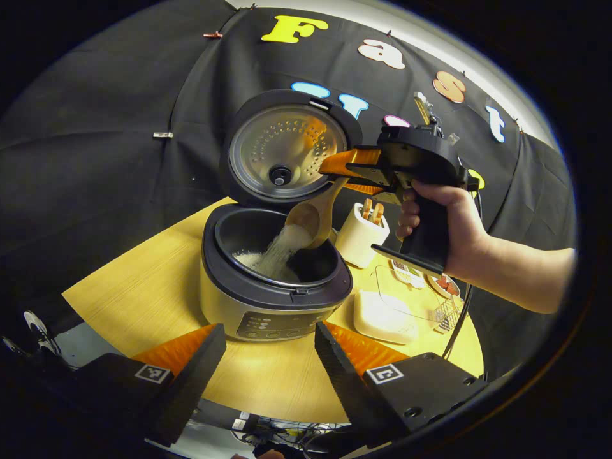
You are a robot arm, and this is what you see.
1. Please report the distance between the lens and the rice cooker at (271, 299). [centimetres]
21.0 centimetres or so.
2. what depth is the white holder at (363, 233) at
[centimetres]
I'd estimate 58.8 centimetres.
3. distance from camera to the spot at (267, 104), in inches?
I'd estimate 9.3 inches.
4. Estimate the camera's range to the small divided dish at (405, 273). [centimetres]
That's 70.0 centimetres.
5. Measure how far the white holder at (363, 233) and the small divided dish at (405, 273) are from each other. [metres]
Estimated: 0.298 metres.
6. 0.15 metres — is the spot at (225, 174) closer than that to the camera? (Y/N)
N
